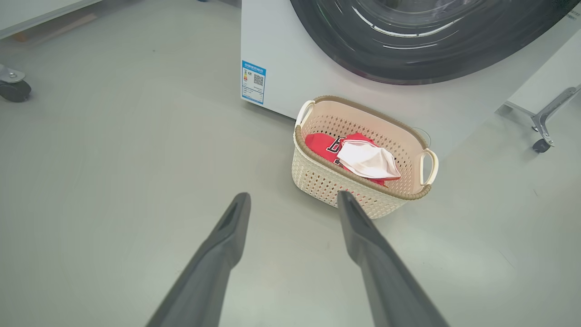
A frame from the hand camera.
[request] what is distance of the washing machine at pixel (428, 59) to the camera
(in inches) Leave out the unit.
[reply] 15
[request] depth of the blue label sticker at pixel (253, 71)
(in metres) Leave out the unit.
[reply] 0.54
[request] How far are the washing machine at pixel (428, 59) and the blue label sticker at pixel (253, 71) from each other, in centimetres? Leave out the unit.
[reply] 37
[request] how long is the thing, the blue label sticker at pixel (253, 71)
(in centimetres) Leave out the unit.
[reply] 9
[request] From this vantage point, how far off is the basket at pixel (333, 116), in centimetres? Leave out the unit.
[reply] 53
